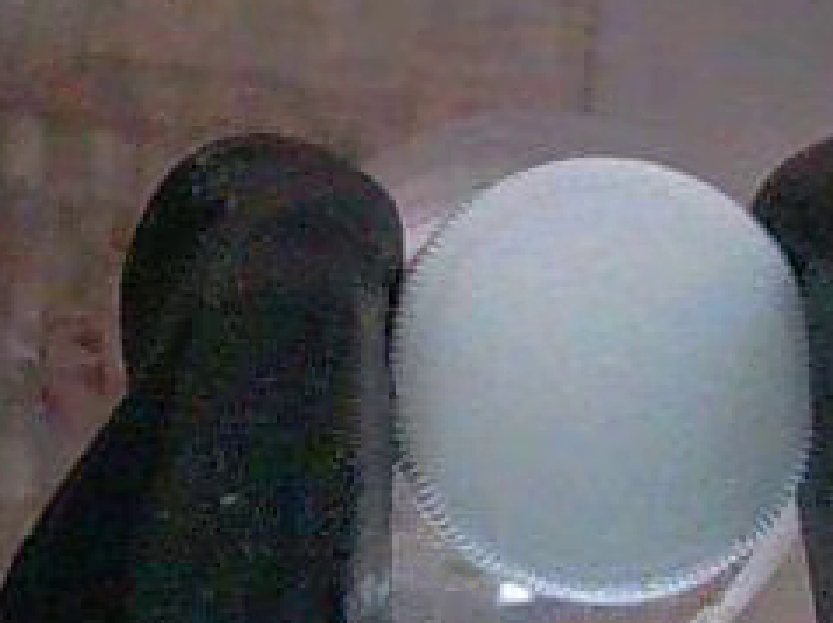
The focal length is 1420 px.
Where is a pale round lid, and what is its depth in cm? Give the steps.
Position in the image: (600, 334)
Opposite edges: (590, 158), (611, 599)
Apparent size = √((611 − 590)² + (599 − 158)²) = 441 px
True size ≈ 2.8 cm
Depth = focal length × true size ÷ apparent size = 1420 × 2.8 ÷ 441 = 9.0 cm
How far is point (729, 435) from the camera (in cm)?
8.9
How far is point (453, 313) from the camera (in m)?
0.091
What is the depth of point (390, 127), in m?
0.703
